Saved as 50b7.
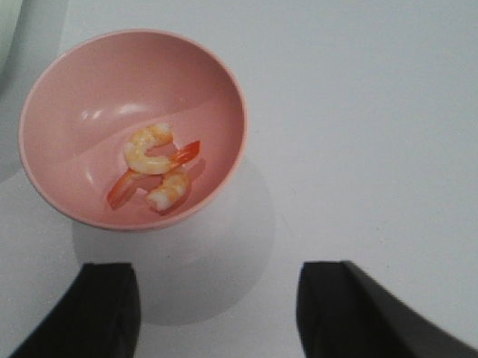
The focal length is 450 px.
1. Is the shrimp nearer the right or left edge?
left
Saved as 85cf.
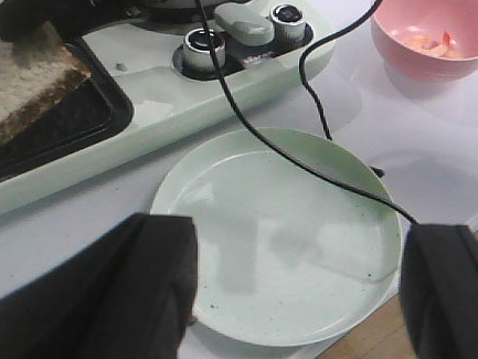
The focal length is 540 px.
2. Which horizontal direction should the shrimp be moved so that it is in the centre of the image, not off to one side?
left
